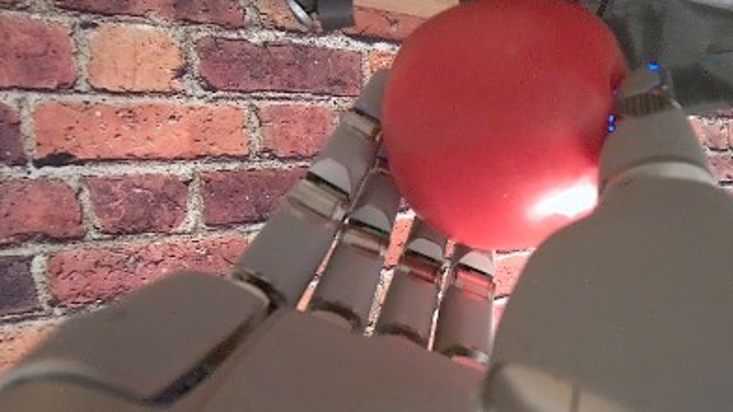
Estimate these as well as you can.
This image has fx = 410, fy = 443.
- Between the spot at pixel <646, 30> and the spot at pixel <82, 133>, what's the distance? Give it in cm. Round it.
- The real-world distance between the spot at pixel <646, 30> and the spot at pixel <82, 133> is approximately 52 cm.
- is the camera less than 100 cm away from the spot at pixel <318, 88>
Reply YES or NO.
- YES
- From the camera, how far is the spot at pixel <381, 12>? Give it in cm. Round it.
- The range from the camera to the spot at pixel <381, 12> is 56 cm.
